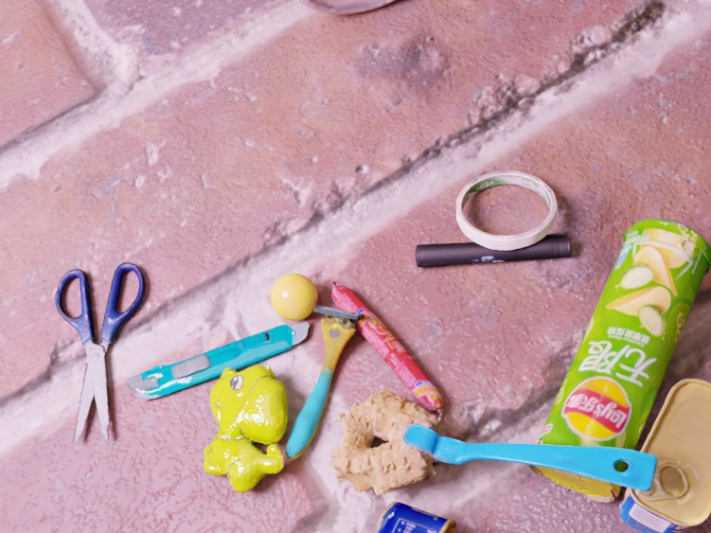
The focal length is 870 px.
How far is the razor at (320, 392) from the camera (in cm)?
71.0
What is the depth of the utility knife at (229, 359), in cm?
73.8
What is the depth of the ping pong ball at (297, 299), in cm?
73.7
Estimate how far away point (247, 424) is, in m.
0.686
